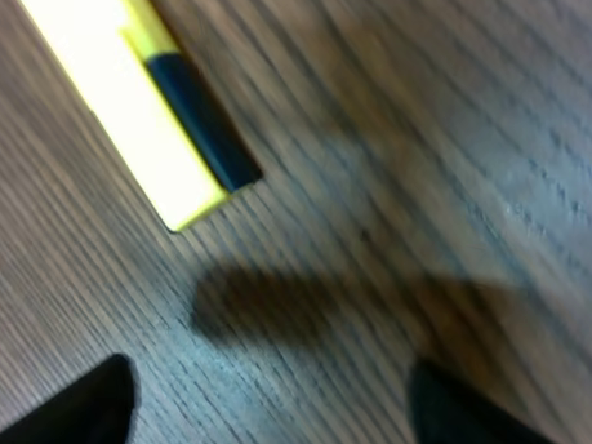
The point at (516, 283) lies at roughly 9.1 cm from the camera.
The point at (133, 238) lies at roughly 11.0 cm from the camera.
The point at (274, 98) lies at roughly 9.6 cm from the camera.
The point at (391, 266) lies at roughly 9.6 cm from the camera.
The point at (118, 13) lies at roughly 9.6 cm from the camera.
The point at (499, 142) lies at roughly 8.7 cm from the camera.
